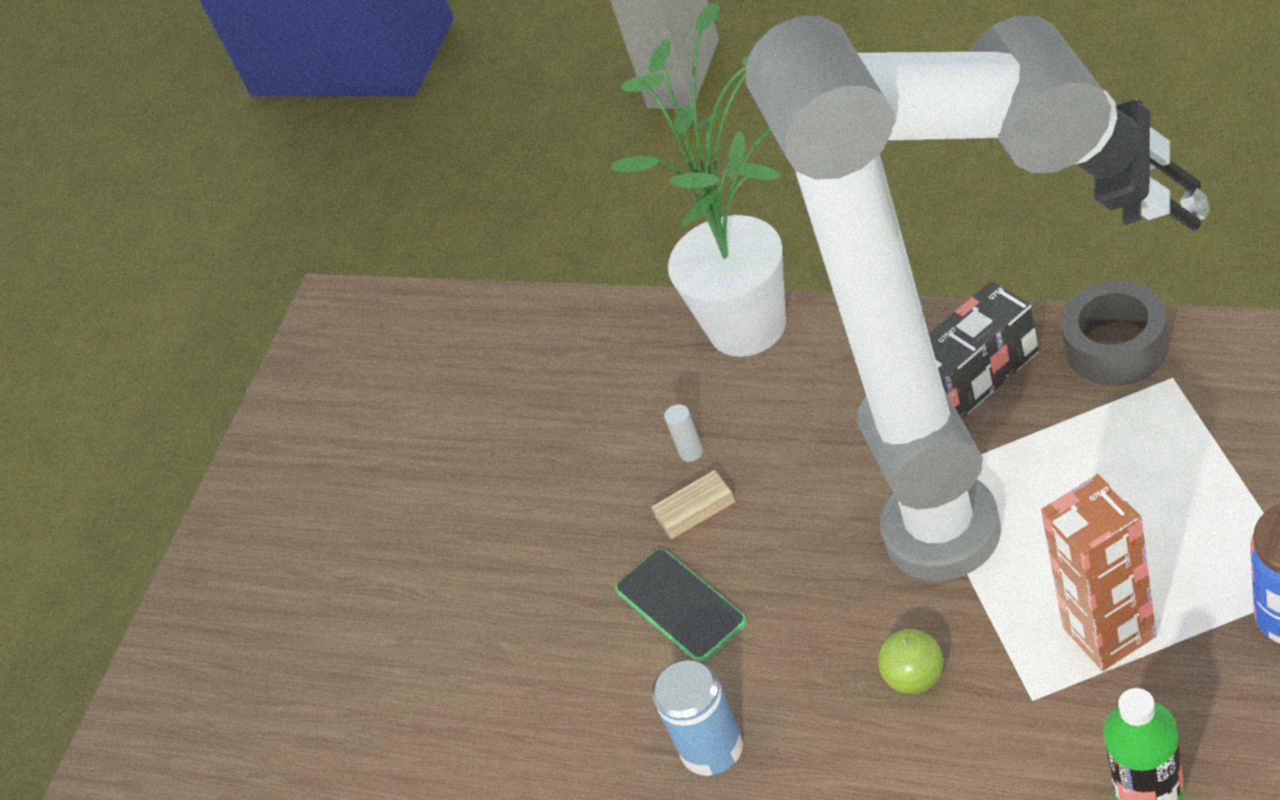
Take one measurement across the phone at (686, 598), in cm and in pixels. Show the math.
Physical size ≈ 7.3 cm
Edge pixels: (659, 629), (702, 580)
Size in pixels = √((702 − 659)² + (629 − 580)²) = 65 px
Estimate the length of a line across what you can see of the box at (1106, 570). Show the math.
Physical size ≈ 9.3 cm
Edge pixels: (1054, 580), (1147, 563)
Size in pixels = √((1147 − 1054)² + (580 − 563)²) = 95 px
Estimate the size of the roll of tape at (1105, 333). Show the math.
Physical size ≈ 11.1 cm
Edge pixels: (1063, 339), (1166, 326)
Size in pixels = √((1166 − 1063)² + (339 − 326)²) = 104 px
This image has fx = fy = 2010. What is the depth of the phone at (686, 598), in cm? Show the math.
Depth = focal length × physical size ÷ size in pixels = 2010 × 7.3 ÷ 65 = 225.7 cm
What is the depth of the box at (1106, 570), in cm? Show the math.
Depth = focal length × physical size ÷ size in pixels = 2010 × 9.3 ÷ 95 = 196.8 cm
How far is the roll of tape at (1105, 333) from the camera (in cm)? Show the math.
Depth = focal length × physical size ÷ size in pixels = 2010 × 11.1 ÷ 104 = 214.5 cm
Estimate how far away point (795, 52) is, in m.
1.66
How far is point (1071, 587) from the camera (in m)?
1.93
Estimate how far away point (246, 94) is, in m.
4.14
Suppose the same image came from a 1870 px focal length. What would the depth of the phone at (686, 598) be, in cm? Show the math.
Depth = focal length × physical size ÷ size in pixels = 1870 × 7.3 ÷ 65 = 210.0 cm
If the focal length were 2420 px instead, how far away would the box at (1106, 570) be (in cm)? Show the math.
Depth = focal length × physical size ÷ size in pixels = 2420 × 9.3 ÷ 95 = 236.9 cm
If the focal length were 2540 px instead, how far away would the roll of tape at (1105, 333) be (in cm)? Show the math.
Depth = focal length × physical size ÷ size in pixels = 2540 × 11.1 ÷ 104 = 271.1 cm
